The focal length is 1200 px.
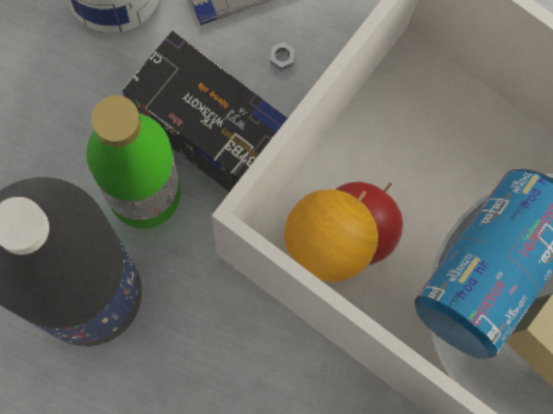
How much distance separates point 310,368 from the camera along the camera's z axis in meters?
0.962

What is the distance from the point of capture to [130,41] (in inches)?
39.81

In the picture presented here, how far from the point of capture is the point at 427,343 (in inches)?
38.03

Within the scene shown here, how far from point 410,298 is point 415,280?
1.5cm

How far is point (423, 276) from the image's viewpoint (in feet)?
3.204

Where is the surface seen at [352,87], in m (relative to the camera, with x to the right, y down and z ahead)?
(0.060, -0.095, 0.952)

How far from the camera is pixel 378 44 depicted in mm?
917

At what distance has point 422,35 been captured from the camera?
101.0 cm

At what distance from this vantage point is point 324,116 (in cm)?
91.7

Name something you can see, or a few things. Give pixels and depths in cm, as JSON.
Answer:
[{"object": "box", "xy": [203, 111], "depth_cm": 92.3}, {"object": "can", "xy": [500, 263], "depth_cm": 79.2}]

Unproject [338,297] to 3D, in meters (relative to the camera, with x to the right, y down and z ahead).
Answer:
(0.041, 0.061, 0.803)

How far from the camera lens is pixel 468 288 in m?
0.787
